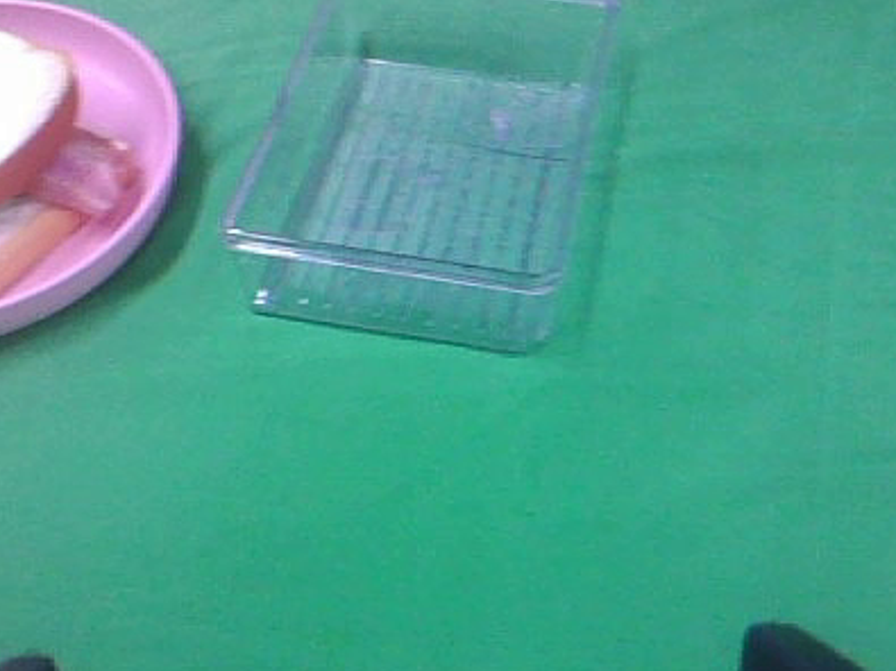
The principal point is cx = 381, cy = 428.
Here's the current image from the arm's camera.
Query: xyz of the bacon relative to the camera, in centimeters, axes x right, y down, z forward.
Result: [-12.4, -10.8, 48.7]
